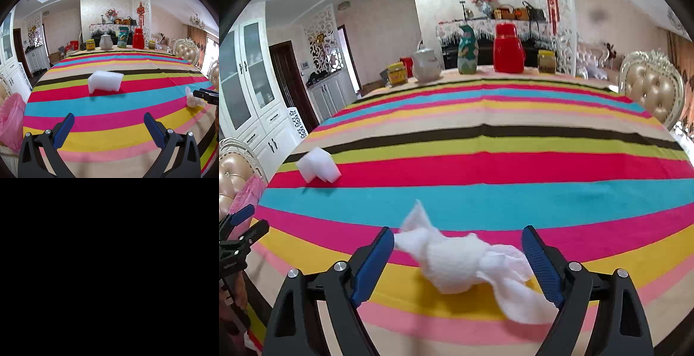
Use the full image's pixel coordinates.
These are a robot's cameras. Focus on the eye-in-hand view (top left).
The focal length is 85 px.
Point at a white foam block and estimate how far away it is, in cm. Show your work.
Pixel: (105, 83)
Endpoints: (87, 82), (122, 79)
Size in the image = sqrt((122 - 87)^2 + (82 - 79)^2) = 35 px
Physical size ≈ 9.5 cm
Distance = focal length * physical size / size in the image = 85 * 9.5 / 35 = 23.1 cm
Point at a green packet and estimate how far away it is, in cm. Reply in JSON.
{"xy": [123, 37], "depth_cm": 71.6}
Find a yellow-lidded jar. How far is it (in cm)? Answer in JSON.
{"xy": [90, 45], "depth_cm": 70.1}
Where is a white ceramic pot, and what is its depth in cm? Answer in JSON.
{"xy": [106, 41], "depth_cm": 66.1}
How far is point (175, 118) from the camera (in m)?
0.161
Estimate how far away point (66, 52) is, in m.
3.133
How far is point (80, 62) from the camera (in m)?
0.475
